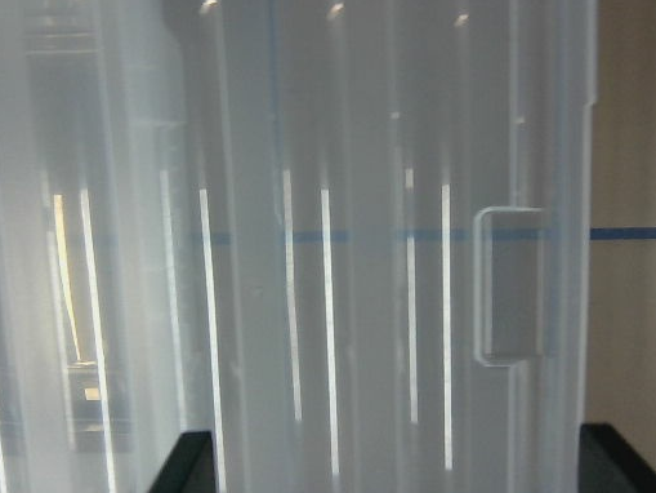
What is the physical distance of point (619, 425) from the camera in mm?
529

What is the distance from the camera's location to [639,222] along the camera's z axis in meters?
0.494

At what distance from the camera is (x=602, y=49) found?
1.535 feet

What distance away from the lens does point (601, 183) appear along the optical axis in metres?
0.488

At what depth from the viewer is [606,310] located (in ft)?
1.669

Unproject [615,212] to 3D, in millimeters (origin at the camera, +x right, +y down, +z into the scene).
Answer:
(243, -29, 492)

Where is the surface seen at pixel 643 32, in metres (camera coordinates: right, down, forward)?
(0.256, -0.173, 0.465)

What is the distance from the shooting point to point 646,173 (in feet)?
1.594

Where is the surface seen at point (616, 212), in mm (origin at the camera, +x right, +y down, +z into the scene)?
(244, -29, 492)

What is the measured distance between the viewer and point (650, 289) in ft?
1.655

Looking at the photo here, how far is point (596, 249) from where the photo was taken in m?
0.499

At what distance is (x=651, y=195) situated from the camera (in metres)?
0.489
